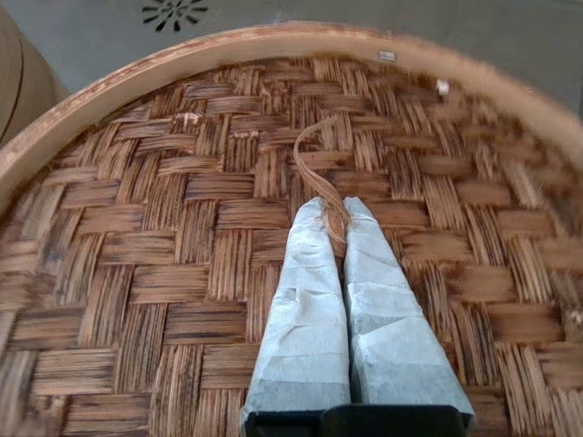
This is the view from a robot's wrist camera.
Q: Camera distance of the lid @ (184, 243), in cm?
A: 14.0 cm
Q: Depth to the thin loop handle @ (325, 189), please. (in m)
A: 0.137 m
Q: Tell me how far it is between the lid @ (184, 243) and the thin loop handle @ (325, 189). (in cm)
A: 5.3 cm
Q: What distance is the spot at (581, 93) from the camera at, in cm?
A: 38.3 cm
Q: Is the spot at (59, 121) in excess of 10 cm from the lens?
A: yes
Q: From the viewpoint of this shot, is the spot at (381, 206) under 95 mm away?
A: no
